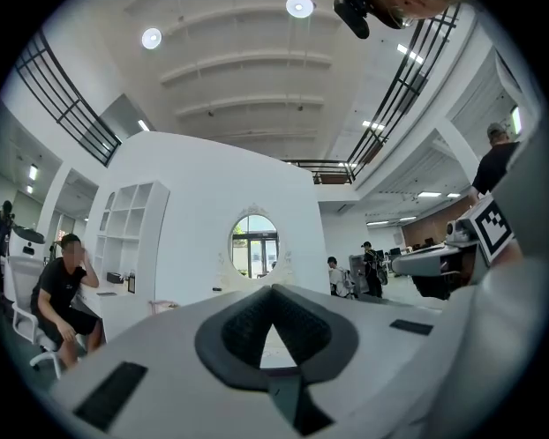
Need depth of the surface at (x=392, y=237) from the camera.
180.7 in
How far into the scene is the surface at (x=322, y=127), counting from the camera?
179.7 in
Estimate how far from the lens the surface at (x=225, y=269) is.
41.2 in
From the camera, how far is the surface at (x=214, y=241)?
45.3 in
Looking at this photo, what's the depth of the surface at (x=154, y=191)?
43.1 in
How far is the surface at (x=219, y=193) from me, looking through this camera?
51.8 in
